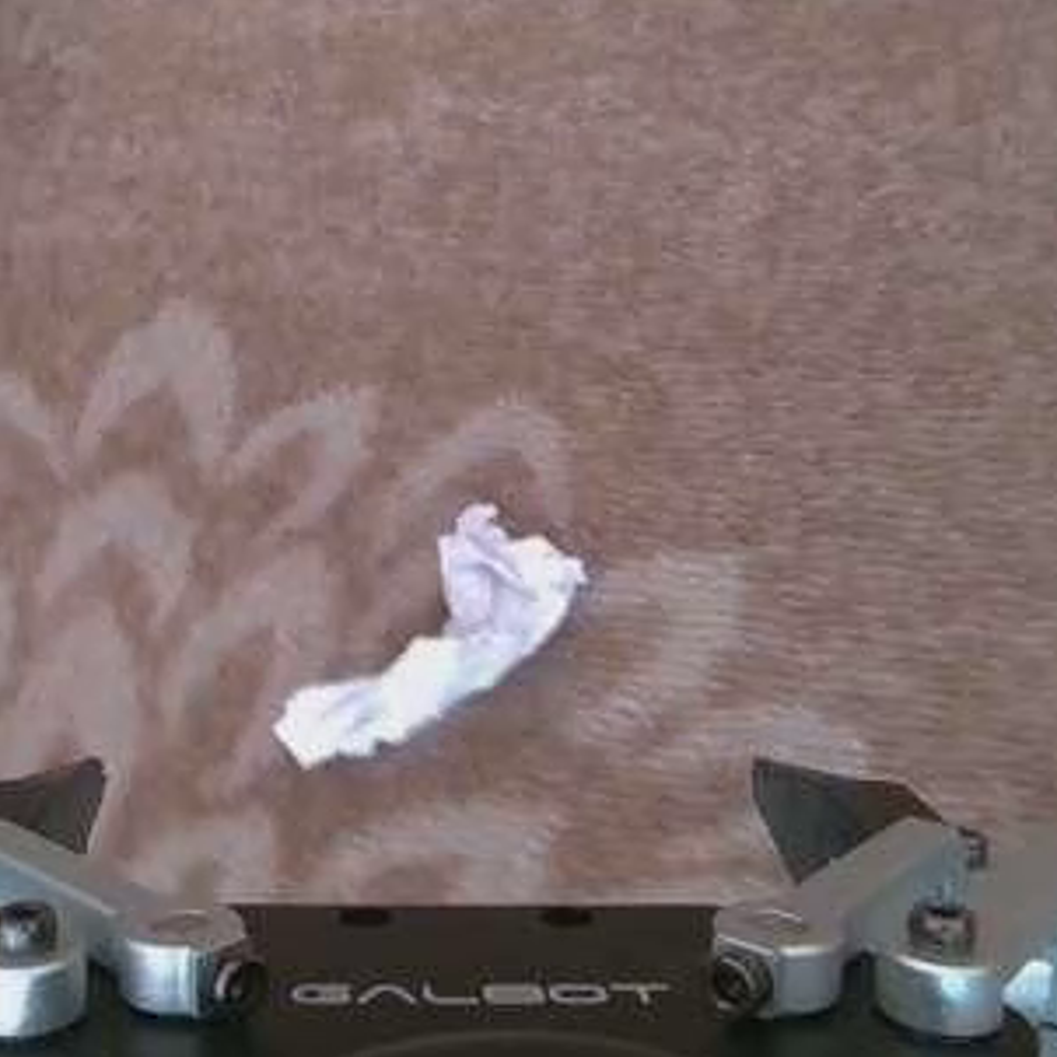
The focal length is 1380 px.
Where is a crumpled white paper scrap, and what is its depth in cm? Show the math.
Pixel: (439, 652)
Endpoints: (337, 757), (542, 536)
Size in the image = sqrt((542 - 337)**2 + (757 - 536)**2) = 301 px
Physical size ~ 6.9 cm
Distance = focal length * physical size / size in the image = 1380 * 6.9 / 301 = 31.6 cm
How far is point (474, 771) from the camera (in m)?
0.302
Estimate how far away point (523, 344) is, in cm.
35.2
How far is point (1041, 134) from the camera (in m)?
0.351
